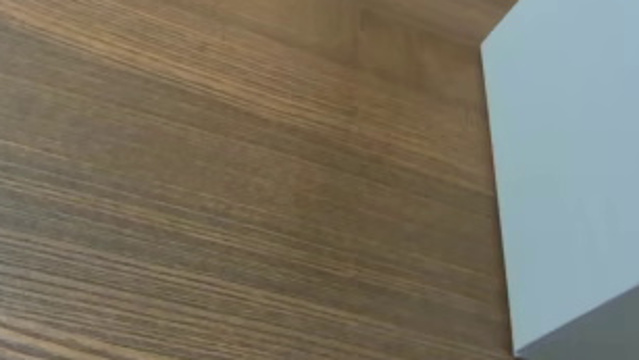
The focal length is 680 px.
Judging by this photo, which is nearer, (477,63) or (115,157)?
(115,157)

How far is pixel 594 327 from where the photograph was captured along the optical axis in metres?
0.25

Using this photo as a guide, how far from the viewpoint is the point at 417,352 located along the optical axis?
10.12 inches

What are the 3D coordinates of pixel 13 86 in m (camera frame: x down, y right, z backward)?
(-0.036, -0.118, -0.246)

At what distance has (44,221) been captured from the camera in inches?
8.71

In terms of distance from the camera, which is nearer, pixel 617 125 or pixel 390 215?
pixel 617 125

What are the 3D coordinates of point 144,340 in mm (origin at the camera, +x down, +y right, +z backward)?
(52, -57, -214)

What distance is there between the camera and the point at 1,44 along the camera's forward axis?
25.5 centimetres

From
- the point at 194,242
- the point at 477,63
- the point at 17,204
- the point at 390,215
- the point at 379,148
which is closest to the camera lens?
the point at 17,204

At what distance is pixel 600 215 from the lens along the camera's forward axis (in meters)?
0.25

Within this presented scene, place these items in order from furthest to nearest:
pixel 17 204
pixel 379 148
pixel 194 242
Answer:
1. pixel 379 148
2. pixel 194 242
3. pixel 17 204

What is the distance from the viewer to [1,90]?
243 mm

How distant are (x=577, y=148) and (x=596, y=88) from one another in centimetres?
2.5

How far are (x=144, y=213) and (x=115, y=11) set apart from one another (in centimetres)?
10.5

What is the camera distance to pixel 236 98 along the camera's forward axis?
291 millimetres

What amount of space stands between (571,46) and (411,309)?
0.14 m

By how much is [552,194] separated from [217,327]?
0.474ft

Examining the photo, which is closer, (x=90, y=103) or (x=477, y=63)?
(x=90, y=103)

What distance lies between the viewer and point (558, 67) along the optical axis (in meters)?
0.31

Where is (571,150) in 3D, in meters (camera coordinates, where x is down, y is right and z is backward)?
(-0.012, 0.097, -0.280)

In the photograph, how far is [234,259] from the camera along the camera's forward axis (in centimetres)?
24.6

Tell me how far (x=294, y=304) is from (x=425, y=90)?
5.90 inches

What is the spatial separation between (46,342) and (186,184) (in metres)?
0.08
